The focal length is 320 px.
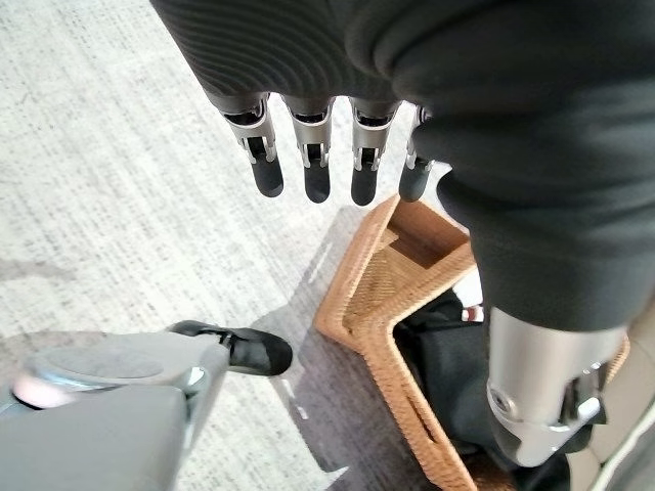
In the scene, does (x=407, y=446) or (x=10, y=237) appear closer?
(x=10, y=237)

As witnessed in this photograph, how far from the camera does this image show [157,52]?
56.1 centimetres

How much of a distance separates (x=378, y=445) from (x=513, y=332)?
0.599 meters

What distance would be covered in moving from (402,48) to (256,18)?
32 millimetres

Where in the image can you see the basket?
(381, 279)

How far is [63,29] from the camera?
515 millimetres

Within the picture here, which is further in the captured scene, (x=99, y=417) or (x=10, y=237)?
(x=10, y=237)

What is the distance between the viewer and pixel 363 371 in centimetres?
59.2

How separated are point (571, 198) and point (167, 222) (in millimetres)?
570

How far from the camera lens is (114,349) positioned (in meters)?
0.284

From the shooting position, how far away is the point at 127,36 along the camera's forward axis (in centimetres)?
54.9

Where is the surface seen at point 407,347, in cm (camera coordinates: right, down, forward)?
(9.4, 10.8, 40.9)

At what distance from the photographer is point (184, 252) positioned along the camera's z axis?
0.525 m

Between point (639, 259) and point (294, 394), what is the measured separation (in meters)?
0.554

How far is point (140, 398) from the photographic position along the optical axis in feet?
0.622

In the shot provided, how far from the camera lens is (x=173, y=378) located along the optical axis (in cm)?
22.7

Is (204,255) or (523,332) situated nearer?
(523,332)

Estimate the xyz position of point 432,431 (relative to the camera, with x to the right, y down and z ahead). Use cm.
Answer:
(11.8, 20.4, 38.7)
